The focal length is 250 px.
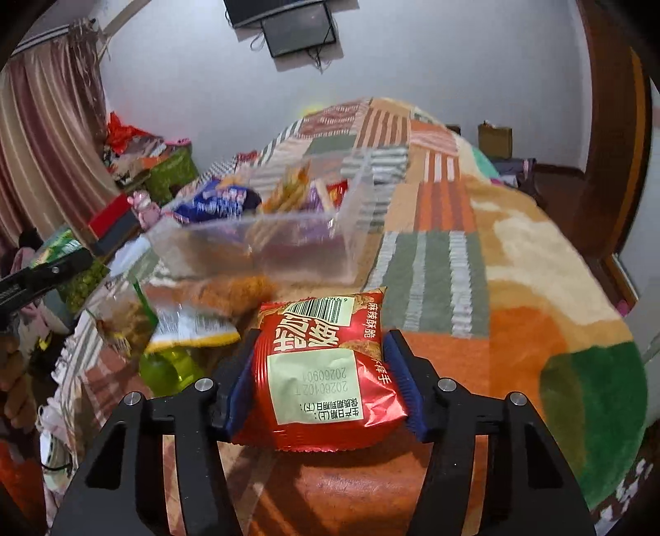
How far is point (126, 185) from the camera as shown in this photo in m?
1.299

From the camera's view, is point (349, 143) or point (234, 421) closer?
point (234, 421)

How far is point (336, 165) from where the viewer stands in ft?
0.964

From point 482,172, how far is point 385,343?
0.454m

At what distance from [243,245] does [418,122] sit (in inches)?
22.67

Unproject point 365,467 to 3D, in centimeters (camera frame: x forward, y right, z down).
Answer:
(9.5, 2.1, 9.2)

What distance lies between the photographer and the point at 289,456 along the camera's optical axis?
0.103 meters

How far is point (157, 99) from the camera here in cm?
127.9

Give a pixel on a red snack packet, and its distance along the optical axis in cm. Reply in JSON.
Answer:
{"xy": [321, 371], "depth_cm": 8.8}

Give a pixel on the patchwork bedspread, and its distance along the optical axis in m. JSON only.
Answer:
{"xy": [515, 330], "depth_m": 0.135}

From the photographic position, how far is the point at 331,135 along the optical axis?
53.8 cm

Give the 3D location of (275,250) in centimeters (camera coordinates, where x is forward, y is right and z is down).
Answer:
(21.6, -4.0, -2.0)

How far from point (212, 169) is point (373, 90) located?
1.036m

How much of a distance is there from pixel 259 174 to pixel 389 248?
0.372 meters

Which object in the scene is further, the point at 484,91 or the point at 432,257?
the point at 484,91

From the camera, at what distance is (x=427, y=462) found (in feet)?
0.300

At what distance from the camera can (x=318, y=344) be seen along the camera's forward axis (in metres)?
0.096

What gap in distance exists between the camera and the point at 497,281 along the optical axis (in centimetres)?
17.0

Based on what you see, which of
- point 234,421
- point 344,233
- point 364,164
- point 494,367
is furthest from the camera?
point 364,164
